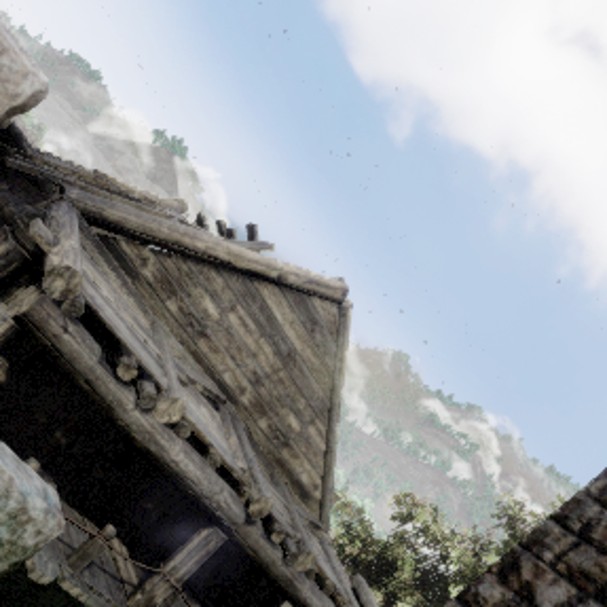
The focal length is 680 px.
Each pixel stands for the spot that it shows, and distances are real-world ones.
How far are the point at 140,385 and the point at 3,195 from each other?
15.0 ft

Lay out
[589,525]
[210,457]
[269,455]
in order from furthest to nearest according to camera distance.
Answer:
[269,455], [210,457], [589,525]

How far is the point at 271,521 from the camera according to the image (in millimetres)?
10914

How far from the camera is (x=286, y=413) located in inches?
510

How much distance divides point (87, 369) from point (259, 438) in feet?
17.3

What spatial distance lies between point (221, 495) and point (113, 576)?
2.21 metres

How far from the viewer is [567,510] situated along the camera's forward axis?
5268 millimetres

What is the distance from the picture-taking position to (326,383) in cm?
1319

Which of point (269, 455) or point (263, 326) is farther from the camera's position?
point (269, 455)

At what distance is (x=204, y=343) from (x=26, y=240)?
3.41 meters

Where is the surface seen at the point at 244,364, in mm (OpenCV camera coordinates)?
(-1080, 1210, 12262)

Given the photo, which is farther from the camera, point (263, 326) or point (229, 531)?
point (263, 326)

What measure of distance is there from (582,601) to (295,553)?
6962 mm

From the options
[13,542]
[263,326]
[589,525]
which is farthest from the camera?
[263,326]

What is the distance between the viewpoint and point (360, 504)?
6563 centimetres

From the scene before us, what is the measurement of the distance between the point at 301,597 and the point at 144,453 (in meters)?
4.42

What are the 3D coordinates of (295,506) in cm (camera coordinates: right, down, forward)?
(-17, 411, 1296)

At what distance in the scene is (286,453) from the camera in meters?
13.2

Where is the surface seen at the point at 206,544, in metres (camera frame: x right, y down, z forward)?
(-1.48, 3.70, 9.73)

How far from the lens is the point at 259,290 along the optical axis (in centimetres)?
1200

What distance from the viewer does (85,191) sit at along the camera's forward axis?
10406mm

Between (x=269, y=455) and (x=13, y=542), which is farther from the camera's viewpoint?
(x=269, y=455)

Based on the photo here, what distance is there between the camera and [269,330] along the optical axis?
12309 millimetres
